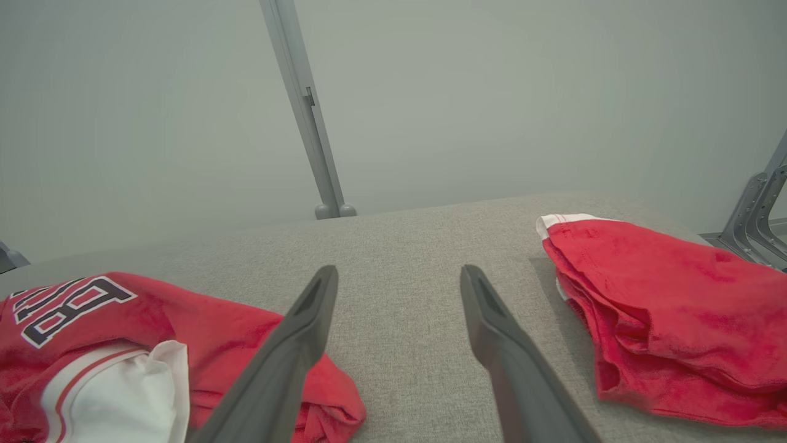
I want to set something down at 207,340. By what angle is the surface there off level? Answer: Around 40°.
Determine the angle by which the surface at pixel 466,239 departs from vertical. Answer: Around 90°.
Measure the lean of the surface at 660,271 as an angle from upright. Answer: Around 82°.
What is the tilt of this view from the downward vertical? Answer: Around 62°.
